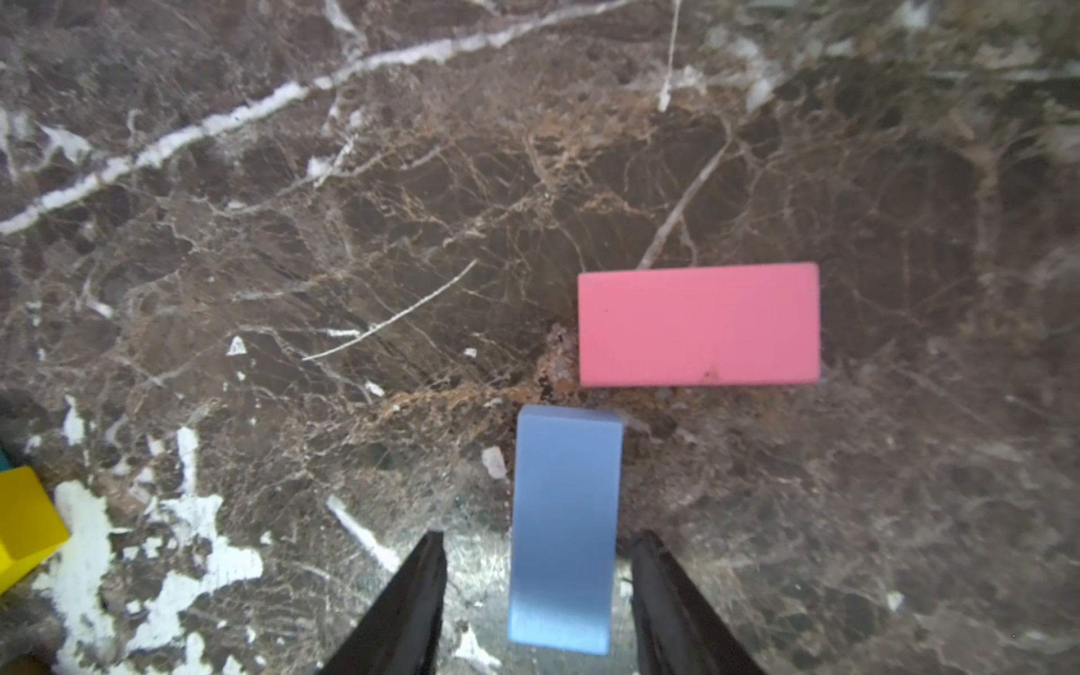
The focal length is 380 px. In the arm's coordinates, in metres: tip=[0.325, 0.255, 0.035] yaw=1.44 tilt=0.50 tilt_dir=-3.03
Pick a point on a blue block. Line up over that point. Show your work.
Blue block: at (565, 525)
Where the gripper would land: (541, 540)
Error right in the image: about 0.007 m
Error up in the image: about 0.004 m
Image right, in the arm's axes = (cos(yaw), sin(yaw)) = (cos(1.44), sin(1.44)) = (0.130, 0.991)
Image up, in the arm's axes = (-sin(yaw), cos(yaw)) = (-0.991, 0.130)
Move = error right * image right + error up * image up = 0.007 * (0.130, 0.991) + 0.004 * (-0.991, 0.130) = (-0.003, 0.007) m
Target = tip + move = (0.325, 0.255) + (-0.003, 0.007) = (0.322, 0.262) m
Length of the move = sqrt((-0.003)^2 + 0.007^2) = 0.008 m
Lined up to begin with (within 0.02 m)? 0.008 < 0.02, so yes
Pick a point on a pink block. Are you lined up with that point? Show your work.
Pink block: at (697, 325)
Where the gripper would land: (541, 540)
Error right in the image: about 0.041 m
Error up in the image: about 0.055 m
Image right, in the arm's axes = (cos(yaw), sin(yaw)) = (cos(1.44), sin(1.44)) = (0.130, 0.991)
Image up, in the arm's axes = (-sin(yaw), cos(yaw)) = (-0.991, 0.130)
Move = error right * image right + error up * image up = 0.041 * (0.130, 0.991) + 0.055 * (-0.991, 0.130) = (-0.049, 0.048) m
Target = tip + move = (0.325, 0.255) + (-0.049, 0.048) = (0.276, 0.303) m
Length of the move = sqrt((-0.049)^2 + 0.048^2) = 0.069 m
Lined up (within 0.02 m)? 0.069 >= 0.02, so no
